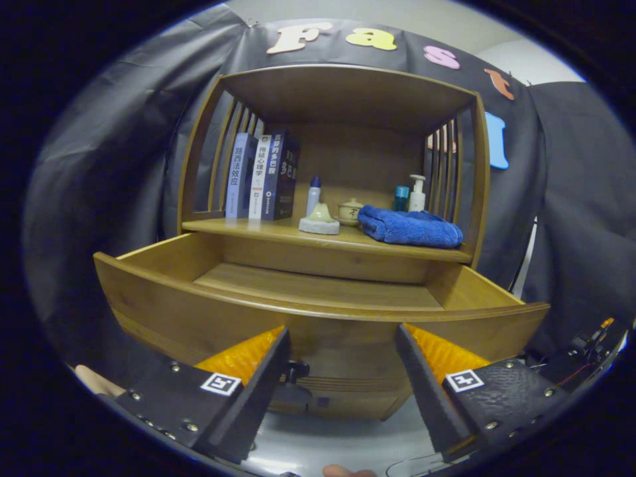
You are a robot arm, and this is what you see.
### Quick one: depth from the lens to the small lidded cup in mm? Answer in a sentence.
It's about 539 mm away.

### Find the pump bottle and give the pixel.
<417, 193>

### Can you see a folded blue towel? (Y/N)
Y

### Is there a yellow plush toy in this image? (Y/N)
N

